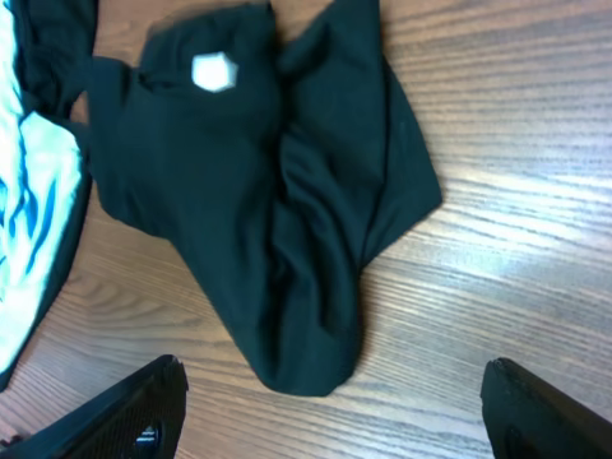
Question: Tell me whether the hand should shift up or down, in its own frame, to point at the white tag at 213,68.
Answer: up

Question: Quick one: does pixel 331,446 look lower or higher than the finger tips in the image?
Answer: lower

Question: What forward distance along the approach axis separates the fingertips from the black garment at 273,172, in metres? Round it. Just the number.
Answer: 0.21

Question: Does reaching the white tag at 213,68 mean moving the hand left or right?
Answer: left

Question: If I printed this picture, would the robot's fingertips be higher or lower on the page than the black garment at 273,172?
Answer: lower

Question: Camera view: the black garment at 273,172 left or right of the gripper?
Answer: left

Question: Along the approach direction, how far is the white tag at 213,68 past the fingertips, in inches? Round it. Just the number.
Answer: 11

